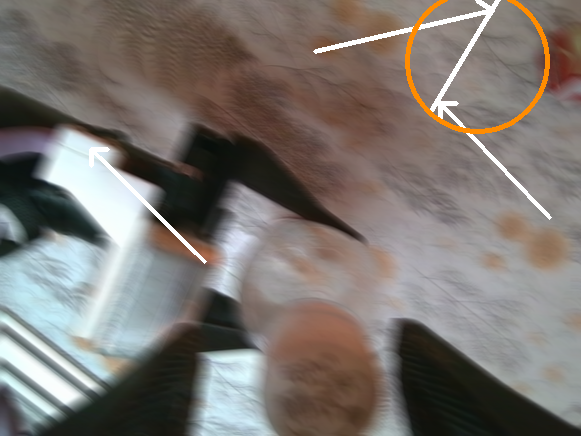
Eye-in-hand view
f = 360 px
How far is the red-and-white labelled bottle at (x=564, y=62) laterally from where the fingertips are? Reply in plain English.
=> The lateral move that lines the hand up with the red-and-white labelled bottle at (x=564, y=62) is 228 mm to the right.
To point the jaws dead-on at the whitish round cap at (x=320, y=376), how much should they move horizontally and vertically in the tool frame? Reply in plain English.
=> The in-plane displacement between the gripper axis and the whitish round cap at (x=320, y=376) amounts to 6 mm to the right and 10 mm down.
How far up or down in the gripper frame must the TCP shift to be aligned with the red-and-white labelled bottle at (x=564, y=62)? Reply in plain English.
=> The up/down move of the end effector in its own frame that lines it up with the red-and-white labelled bottle at (x=564, y=62) is 58 mm up.
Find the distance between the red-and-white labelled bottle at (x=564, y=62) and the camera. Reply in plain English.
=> The red-and-white labelled bottle at (x=564, y=62) appears at a camera distance of 295 mm.
